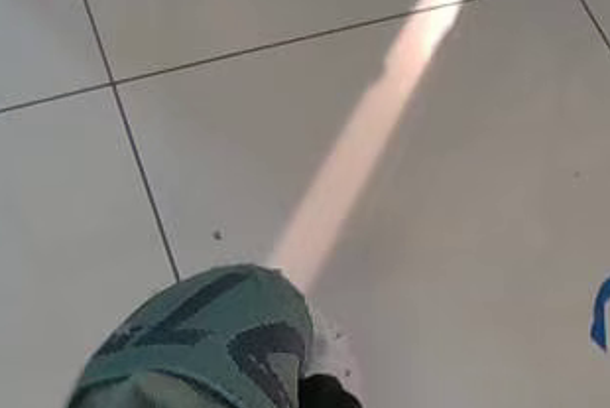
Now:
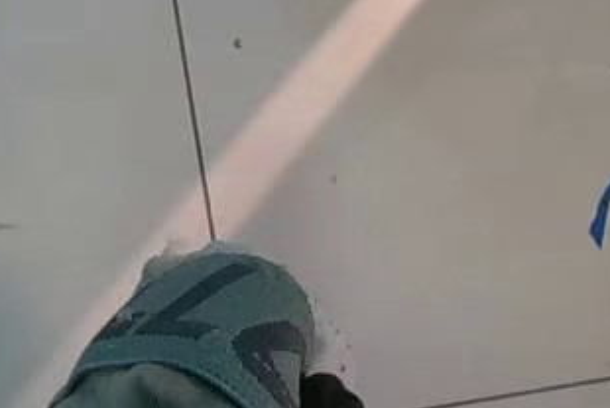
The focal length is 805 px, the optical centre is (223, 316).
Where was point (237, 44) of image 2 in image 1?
[218, 236]
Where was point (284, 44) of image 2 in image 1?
[261, 224]
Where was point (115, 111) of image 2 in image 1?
[117, 317]
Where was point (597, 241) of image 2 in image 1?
[600, 344]
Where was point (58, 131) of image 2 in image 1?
[69, 346]
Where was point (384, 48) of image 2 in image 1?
[354, 207]
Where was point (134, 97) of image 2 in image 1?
[133, 301]
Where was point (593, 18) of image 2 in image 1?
[548, 136]
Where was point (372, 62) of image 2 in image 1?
[346, 222]
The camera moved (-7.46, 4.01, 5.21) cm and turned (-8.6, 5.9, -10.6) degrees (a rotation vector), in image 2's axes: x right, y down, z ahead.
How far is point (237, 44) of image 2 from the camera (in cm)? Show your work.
Match in image 1: (218, 236)
Lens distortion: small
Without the rotation = (218, 236) rotated by (8.6, -5.9, 10.6) degrees = (161, 104)
Disparity in x = 161 - 237 = -76 px
Pixels from centre = 161 - 223 = -62 px
Depth = (focal length * move right - pixels from centre * move ahead) / disparity = (805 * (-7.46) - (-62) * 5.21) / (-76) = (-6005.3 - (-323.02)) / (-76) = -5682.28 / (-76) = 74.8 cm
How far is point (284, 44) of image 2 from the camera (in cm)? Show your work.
Match in image 1: (261, 224)
Lens distortion: small
Without the rotation = (261, 224) rotated by (8.6, -5.9, 10.6) degrees = (206, 100)
Disparity in x = 206 - 284 = -78 px
Pixels from centre = 206 - 223 = -17 px
Depth = (focal length * move right - pixels from centre * move ahead) / disparity = (805 * (-7.46) - (-17) * 5.21) / (-78) = (-6005.3 - (-88.57)) / (-78) = -5916.73 / (-78) = 75.9 cm
